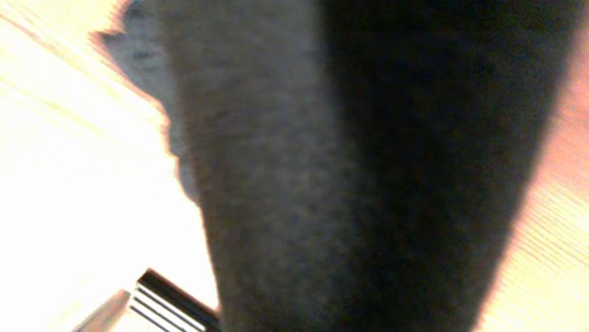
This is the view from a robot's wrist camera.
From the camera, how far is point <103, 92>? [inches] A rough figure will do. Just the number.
12
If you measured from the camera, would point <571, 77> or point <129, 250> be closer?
point <571, 77>
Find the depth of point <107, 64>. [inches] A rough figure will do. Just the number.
11
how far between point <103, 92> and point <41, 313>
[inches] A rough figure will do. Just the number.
17
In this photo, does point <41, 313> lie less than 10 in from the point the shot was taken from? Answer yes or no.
No
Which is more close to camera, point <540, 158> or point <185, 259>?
point <540, 158>
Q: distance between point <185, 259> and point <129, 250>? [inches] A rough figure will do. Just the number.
3
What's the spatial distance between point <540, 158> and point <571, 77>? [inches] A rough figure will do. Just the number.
2
